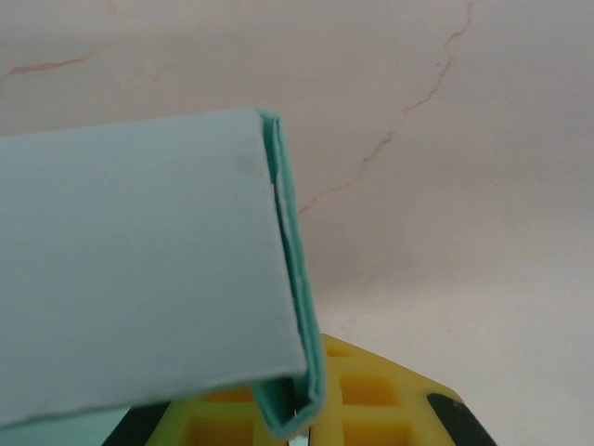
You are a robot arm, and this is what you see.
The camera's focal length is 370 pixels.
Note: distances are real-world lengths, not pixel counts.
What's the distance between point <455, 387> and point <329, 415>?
4.5 inches.

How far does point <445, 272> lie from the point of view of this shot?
5.9 inches.

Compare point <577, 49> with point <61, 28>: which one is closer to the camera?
Point <61, 28>.

